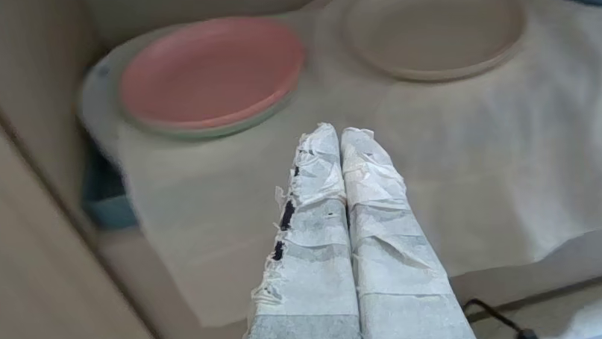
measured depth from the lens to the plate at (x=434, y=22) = 57 cm
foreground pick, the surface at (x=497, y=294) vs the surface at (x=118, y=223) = the surface at (x=118, y=223)
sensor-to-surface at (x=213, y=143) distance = 46 cm
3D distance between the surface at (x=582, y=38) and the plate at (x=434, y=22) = 16 cm
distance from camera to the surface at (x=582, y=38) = 52 cm
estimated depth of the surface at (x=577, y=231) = 57 cm
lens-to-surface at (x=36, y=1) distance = 48 cm
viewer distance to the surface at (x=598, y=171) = 54 cm
